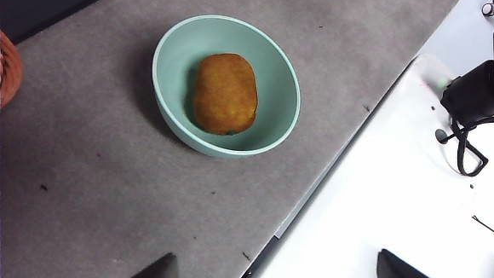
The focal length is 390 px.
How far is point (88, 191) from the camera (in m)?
0.285
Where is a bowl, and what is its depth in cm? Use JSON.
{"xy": [170, 83], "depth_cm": 33.0}
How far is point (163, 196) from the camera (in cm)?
30.8
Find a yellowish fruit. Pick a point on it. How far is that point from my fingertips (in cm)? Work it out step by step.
Where the fingertips would meet: pixel (282, 262), depth ~ 12.3 cm
Yellowish fruit: pixel (225, 93), depth ~ 31.0 cm
Ahead = object depth - fingertip depth = 31.0 - 12.3 = 18.7 cm
Right of the fingertips ~ -4.4 cm
Down from the fingertips ~ -9.0 cm
Distance = sqrt(ahead**2 + right**2 + down**2) = sqrt(18.7**2 + (-4.4)**2 + (-9.0)**2) = 21.2 cm
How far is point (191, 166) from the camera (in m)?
0.327
